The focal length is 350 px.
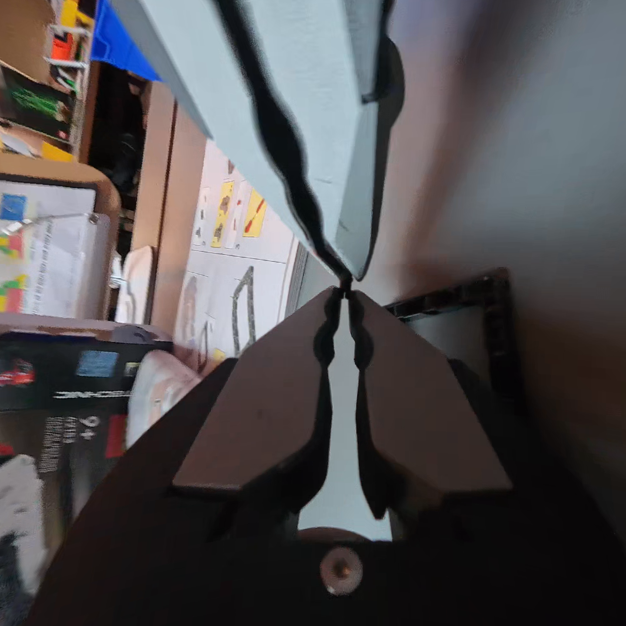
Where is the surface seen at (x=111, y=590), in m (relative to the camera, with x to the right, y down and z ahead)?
(-0.029, 0.040, 0.052)

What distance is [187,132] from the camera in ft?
1.483

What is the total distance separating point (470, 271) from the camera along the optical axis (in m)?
0.129

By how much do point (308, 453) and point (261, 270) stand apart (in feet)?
0.608

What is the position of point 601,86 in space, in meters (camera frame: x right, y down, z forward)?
(0.089, -0.069, 0.102)

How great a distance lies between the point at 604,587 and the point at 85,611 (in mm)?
74

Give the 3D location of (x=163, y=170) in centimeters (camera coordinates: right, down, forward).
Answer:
(-20.4, -19.5, 52.2)

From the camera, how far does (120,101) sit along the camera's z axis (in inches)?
68.93

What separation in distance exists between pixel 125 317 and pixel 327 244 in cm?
50.5

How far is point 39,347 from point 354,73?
0.331m

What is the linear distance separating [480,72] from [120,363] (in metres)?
0.354

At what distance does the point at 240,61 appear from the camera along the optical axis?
0.323ft

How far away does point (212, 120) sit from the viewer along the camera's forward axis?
0.382 ft

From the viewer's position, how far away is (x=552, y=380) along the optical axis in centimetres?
10.2

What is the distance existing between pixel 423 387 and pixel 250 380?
0.043m

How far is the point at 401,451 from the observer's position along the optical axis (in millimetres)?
68

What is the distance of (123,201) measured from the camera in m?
1.950

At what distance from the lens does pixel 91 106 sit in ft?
5.100
